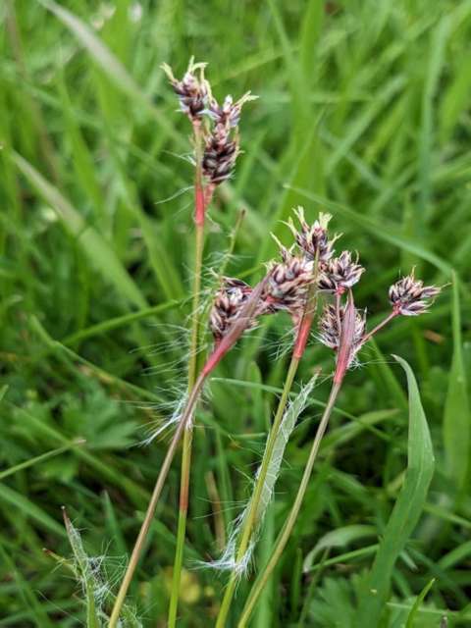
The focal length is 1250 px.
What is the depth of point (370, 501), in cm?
23.8
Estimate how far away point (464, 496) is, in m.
0.236
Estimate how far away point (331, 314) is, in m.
0.170
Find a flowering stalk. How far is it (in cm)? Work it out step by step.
Location: (304, 318)
Edges: (222, 627), (316, 221)
Size in the image = √((316 - 222)² + (627 - 221)²) = 417 px
True size ≈ 5.4 cm
Distance from the camera = focal length × true size / size in the image = 1250 × 5.4 / 417 = 16.2 cm
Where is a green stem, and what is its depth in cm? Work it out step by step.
Location: (257, 493)
Edges: (220, 626), (296, 357)
Size in the image = √((296 - 220)² + (626 - 357)²) = 280 px
True size ≈ 3.8 cm
Distance from the camera = focal length × true size / size in the image = 1250 × 3.8 / 280 = 17.0 cm
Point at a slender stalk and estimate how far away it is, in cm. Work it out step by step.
Location: (191, 372)
Edges: (172, 627), (199, 125)
Size in the image = √((199 - 172)² + (627 - 125)²) = 503 px
True size ≈ 6.9 cm
Distance from the camera = focal length × true size / size in the image = 1250 × 6.9 / 503 = 17.1 cm
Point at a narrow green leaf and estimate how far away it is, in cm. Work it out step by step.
Location: (400, 509)
Edges: (373, 625), (410, 368)
Size in the image = √((410 - 373)² + (625 - 368)²) = 260 px
True size ≈ 3.8 cm
Distance from the camera = focal length × true size / size in the image = 1250 × 3.8 / 260 = 18.3 cm
